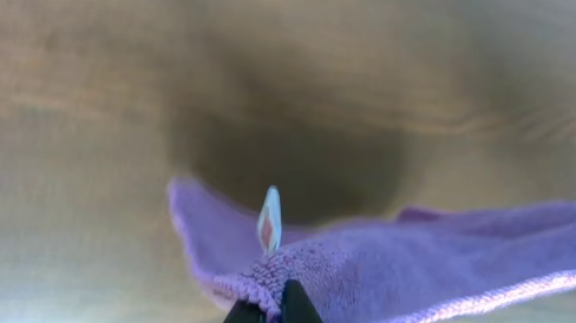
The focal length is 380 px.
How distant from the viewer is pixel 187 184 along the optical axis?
0.366m

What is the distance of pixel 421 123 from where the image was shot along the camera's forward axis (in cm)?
50.1

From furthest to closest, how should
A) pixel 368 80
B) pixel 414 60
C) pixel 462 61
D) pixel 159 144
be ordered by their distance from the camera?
pixel 462 61
pixel 414 60
pixel 368 80
pixel 159 144

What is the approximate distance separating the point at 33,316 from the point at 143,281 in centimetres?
8.7

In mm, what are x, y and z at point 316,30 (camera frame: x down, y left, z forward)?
(-160, -34, 468)

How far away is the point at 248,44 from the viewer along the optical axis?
427 mm

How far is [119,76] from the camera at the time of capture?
36.4 cm

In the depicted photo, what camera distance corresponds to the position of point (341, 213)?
42.6 cm

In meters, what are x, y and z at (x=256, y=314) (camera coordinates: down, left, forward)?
(0.030, 0.006, 0.074)

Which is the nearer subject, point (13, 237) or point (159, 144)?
point (13, 237)

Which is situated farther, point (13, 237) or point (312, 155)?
point (312, 155)

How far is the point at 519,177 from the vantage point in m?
0.550

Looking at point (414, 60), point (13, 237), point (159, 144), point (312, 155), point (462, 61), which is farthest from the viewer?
point (462, 61)

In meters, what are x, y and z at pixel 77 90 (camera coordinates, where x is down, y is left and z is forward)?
(-0.066, 0.196, 0.346)

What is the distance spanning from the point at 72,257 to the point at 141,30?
0.228m

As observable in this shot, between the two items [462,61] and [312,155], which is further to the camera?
[462,61]

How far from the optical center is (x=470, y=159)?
52.0 centimetres

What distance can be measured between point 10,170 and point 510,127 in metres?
0.613

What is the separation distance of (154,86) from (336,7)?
0.256m

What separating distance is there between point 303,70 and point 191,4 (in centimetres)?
14.3

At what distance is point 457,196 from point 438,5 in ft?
0.918

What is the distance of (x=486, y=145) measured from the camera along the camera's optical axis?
53.7 cm

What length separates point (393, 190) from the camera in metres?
0.460
